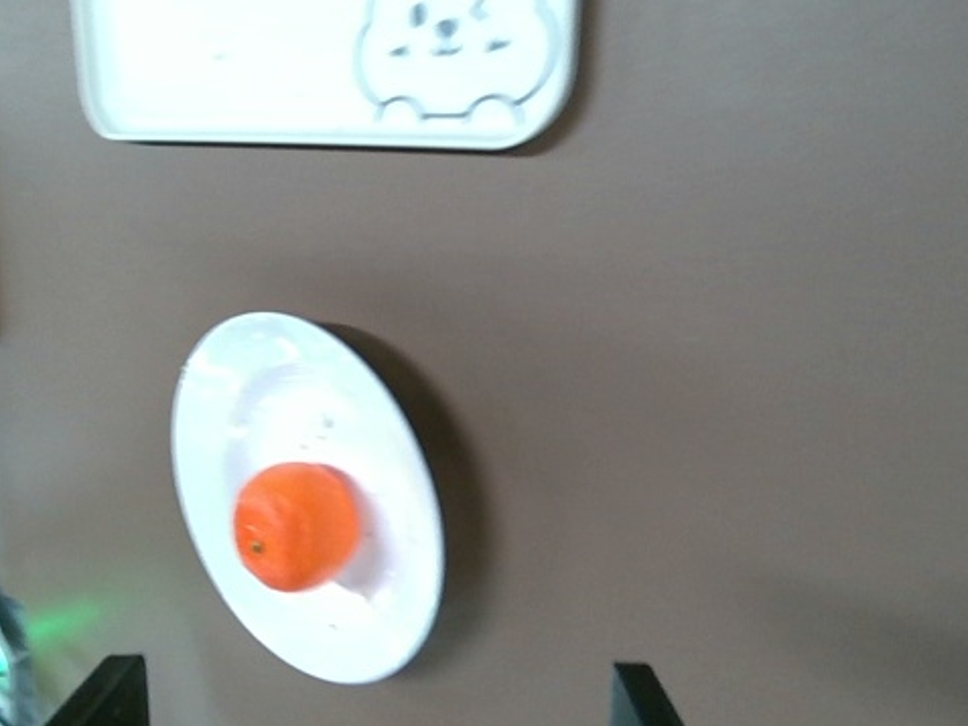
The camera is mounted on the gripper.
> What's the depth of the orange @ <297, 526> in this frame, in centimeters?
43.0
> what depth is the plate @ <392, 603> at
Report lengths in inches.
17.6
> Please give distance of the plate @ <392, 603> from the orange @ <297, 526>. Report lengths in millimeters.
71
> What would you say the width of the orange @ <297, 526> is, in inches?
2.9
